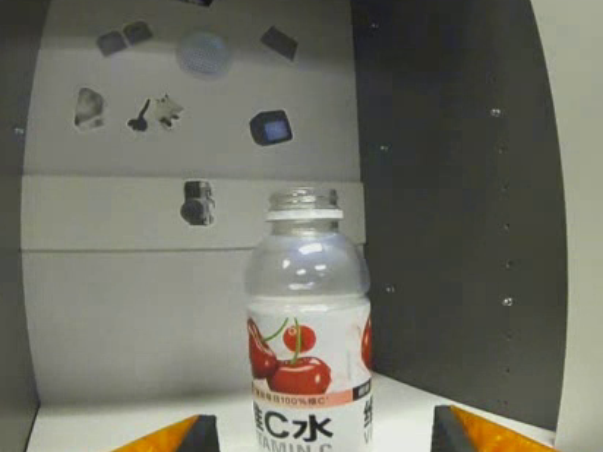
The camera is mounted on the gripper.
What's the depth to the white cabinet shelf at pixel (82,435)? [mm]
approximately 317 millimetres
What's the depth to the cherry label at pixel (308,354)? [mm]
approximately 215 millimetres
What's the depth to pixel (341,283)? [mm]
approximately 227 millimetres
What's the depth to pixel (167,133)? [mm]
approximately 460 millimetres
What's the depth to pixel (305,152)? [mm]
approximately 526 millimetres
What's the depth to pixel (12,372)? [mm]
approximately 288 millimetres
